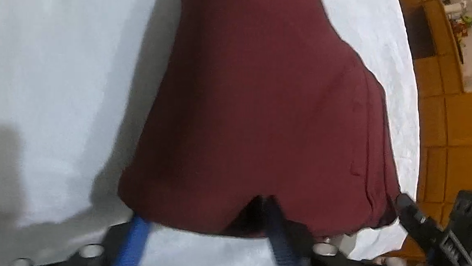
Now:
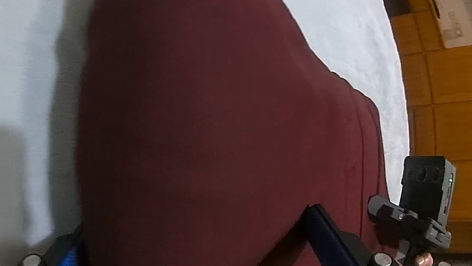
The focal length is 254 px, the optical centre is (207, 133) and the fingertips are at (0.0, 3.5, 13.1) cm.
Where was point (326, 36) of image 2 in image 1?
[346, 34]
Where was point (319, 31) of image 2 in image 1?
[338, 26]
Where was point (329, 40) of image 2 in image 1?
[348, 37]
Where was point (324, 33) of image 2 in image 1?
[345, 31]
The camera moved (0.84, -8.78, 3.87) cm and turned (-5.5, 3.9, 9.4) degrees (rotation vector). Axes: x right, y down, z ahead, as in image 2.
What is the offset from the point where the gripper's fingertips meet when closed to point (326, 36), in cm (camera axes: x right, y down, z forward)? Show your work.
Same point in image 1: (346, 34)
Lens distortion: too large to triangulate
Depth ≈ 25.7 cm
Right of the camera ≈ 13.9 cm
Down from the camera ≈ -11.3 cm
Offset = (right, down, depth) − fingertips = (13.9, -11.3, 25.7) − (0.0, 3.5, 13.1) = (13.9, -14.8, 12.6) cm
If I closed now, would that point be between the fingertips? no
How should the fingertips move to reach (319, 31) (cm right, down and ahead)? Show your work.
Same point in image 1: (338, 26)
Lens distortion: too large to triangulate
Depth ≈ 24.9 cm
Right of the camera ≈ 12.7 cm
Down from the camera ≈ -11.6 cm
Offset = (right, down, depth) − fingertips = (12.7, -11.6, 24.9) − (0.0, 3.5, 13.1) = (12.7, -15.1, 11.8) cm
If I closed now, would that point be between the fingertips? no
